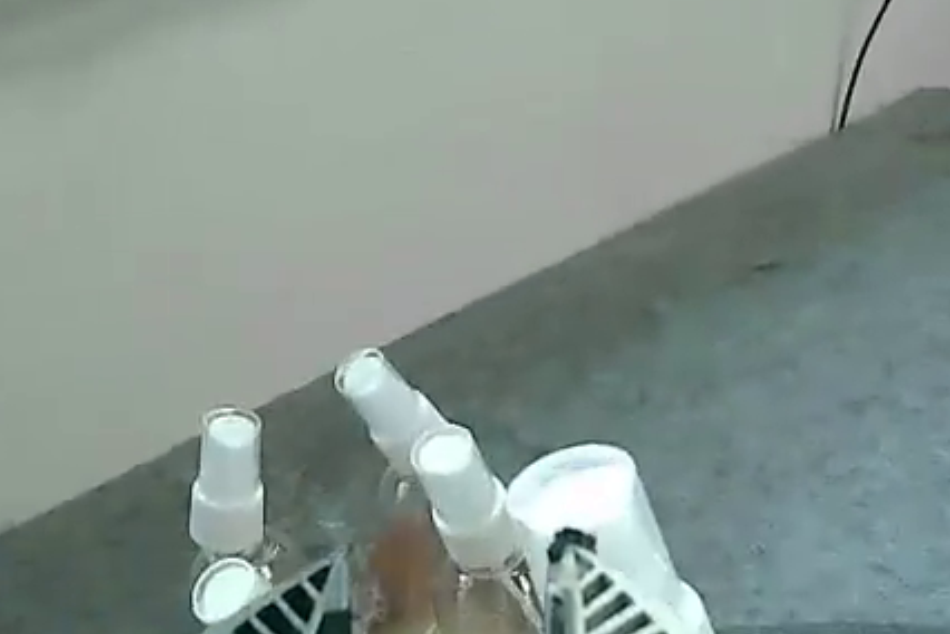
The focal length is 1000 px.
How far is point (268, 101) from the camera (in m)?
0.476
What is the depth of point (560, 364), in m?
0.502
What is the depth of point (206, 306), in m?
0.510
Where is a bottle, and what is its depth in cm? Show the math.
Position in the image: (237, 556)
Edge pixels: (190, 517), (263, 513)
Apparent size = sqrt((263 - 190)**2 + (517 - 513)**2) = 73 px
Real size ~ 2.2 cm
Depth = focal length * real size / apparent size = 1000 * 2.2 / 73 = 30.1 cm
